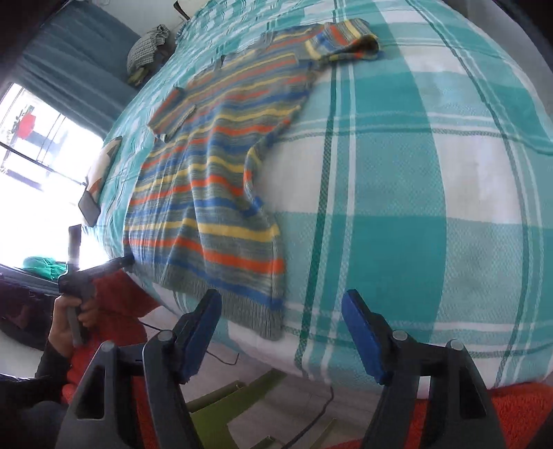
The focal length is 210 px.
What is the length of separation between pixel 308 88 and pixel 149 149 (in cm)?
40.4

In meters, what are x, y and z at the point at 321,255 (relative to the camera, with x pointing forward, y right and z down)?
(0.160, 0.032, 0.015)

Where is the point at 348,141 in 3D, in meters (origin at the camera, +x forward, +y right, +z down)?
(0.169, 0.062, -0.085)

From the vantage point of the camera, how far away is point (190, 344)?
0.228 feet

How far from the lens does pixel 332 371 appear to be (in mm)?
144

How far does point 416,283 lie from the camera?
12.2cm

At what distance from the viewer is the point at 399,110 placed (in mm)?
149

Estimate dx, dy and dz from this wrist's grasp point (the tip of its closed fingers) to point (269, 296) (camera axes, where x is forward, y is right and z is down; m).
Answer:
(0.044, -0.009, 0.013)

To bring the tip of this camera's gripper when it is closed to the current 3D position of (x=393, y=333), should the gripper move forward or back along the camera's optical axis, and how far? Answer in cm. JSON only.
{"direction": "back", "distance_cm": 5.8}

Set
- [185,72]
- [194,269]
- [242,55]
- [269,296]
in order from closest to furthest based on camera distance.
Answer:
1. [269,296]
2. [194,269]
3. [242,55]
4. [185,72]

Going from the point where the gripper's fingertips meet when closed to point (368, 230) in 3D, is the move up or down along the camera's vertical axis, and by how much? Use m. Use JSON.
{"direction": "up", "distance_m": 0.041}

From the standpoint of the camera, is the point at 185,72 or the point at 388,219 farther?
the point at 185,72

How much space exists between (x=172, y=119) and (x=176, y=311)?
0.39 metres

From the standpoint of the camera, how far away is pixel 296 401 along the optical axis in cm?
63.4

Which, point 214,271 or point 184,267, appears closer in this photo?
point 214,271

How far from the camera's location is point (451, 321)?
0.10 m

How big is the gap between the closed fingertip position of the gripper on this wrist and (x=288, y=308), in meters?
0.04

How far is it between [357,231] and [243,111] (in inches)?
8.76

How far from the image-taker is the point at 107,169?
61.2 centimetres

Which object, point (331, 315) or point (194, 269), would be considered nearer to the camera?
point (331, 315)

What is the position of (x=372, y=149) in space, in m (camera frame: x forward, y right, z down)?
(0.157, 0.079, -0.074)

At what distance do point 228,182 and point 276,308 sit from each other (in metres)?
0.14

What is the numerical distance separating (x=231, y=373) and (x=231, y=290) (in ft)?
2.75

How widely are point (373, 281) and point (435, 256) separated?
50 mm

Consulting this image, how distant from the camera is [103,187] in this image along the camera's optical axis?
60.6cm

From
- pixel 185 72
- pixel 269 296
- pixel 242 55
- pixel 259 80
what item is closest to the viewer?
pixel 269 296

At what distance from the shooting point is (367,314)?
8.6 cm
